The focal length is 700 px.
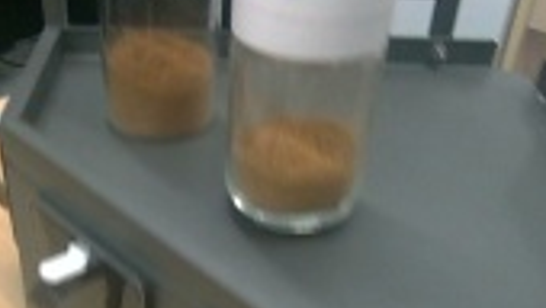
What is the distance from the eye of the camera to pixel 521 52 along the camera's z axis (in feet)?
5.455

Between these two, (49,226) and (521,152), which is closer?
(49,226)

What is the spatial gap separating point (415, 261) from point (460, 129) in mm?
129

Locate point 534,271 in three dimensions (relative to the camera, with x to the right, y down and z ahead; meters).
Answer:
(0.114, 0.052, 0.315)

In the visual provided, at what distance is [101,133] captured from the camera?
0.372 m

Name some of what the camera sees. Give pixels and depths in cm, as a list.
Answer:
- white-capped jar [316,52]: 26.4 cm
- metal-lidded jar [162,11]: 33.7 cm

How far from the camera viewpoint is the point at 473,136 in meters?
0.409

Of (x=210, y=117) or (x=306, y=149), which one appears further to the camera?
(x=210, y=117)

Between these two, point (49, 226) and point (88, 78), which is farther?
point (88, 78)

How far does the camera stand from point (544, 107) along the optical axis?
452 millimetres

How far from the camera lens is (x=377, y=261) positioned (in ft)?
1.000

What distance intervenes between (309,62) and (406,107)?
175 mm

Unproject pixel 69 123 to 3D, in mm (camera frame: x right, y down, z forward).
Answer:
(-112, -16, 377)

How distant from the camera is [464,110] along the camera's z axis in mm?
435

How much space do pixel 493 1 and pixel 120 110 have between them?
1426 mm

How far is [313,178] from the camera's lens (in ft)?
0.961

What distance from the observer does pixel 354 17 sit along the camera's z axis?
0.859 feet

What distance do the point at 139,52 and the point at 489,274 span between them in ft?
0.632
